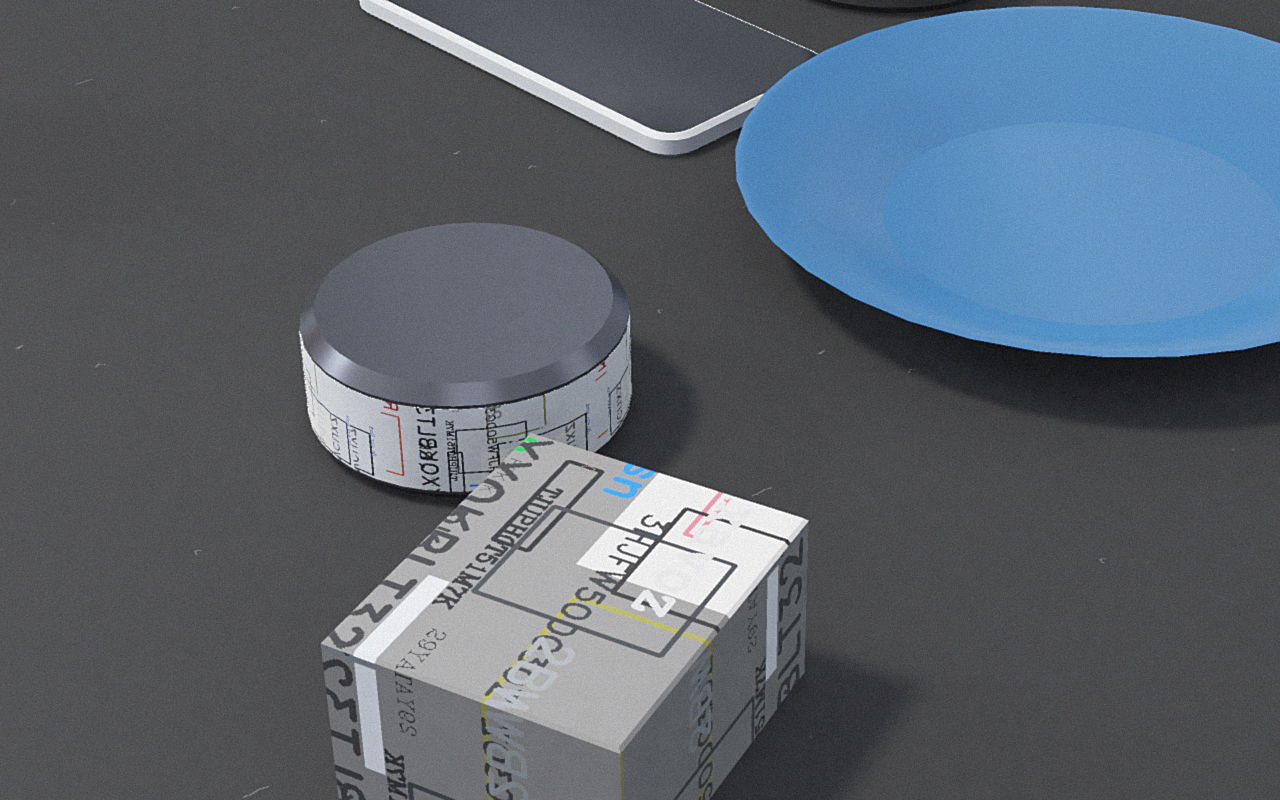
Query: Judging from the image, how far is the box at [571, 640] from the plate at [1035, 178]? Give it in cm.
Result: ~29.5 centimeters
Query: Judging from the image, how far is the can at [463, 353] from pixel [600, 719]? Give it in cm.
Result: ~15.2 centimeters
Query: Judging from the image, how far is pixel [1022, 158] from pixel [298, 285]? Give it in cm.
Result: ~22.3 centimeters
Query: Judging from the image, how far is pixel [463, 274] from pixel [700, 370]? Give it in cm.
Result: ~7.1 centimeters
